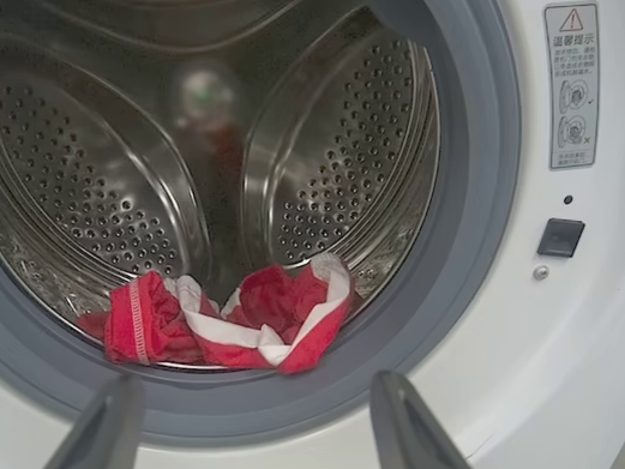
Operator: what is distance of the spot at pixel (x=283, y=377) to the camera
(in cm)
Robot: 40.3 centimeters
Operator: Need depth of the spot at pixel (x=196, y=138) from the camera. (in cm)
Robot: 66.4 centimeters
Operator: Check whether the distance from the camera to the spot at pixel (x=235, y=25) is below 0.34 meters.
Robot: No
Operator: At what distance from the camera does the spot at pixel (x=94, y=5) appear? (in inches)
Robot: 23.6 inches
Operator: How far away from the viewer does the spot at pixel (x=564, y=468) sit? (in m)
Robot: 0.400 meters
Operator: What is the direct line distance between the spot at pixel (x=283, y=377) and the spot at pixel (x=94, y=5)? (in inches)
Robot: 16.9 inches
